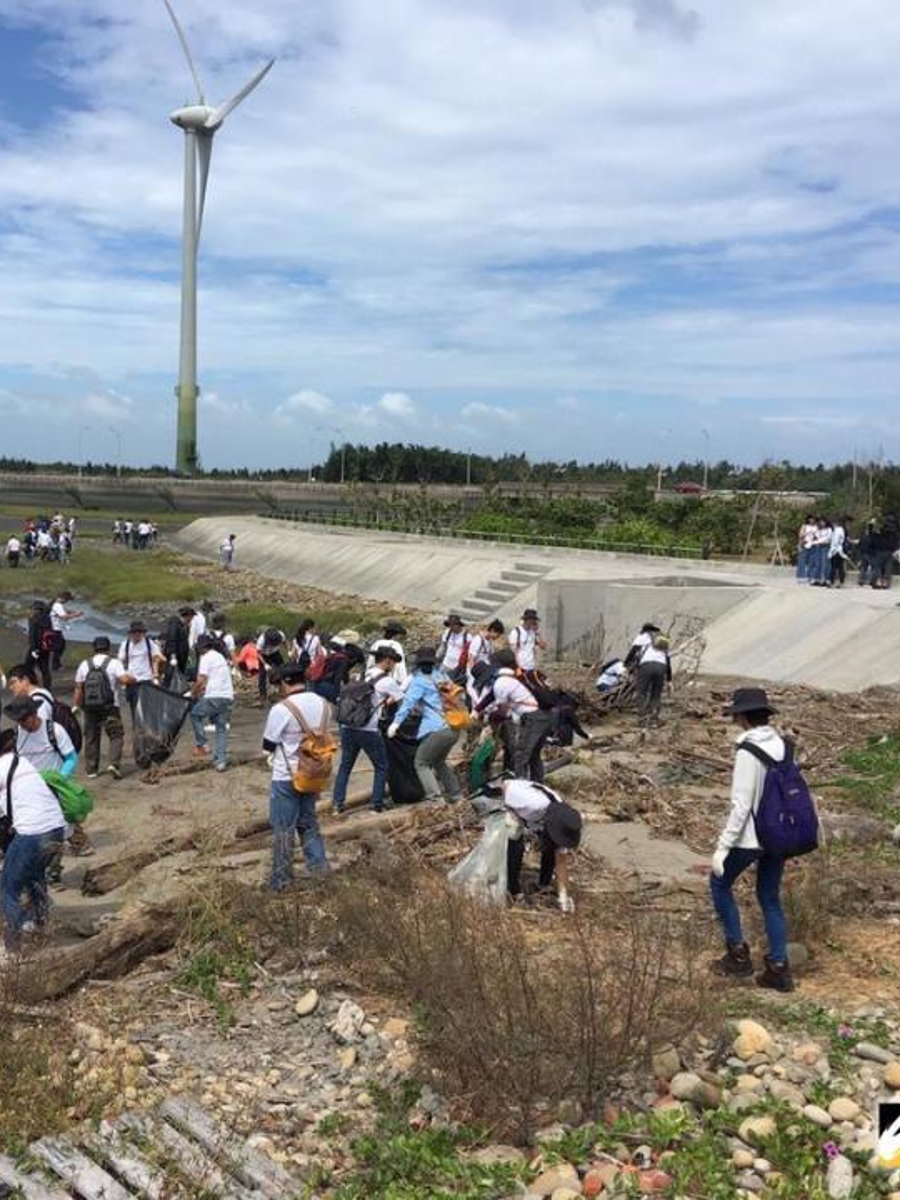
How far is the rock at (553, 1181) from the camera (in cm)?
483.6
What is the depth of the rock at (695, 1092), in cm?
530.1
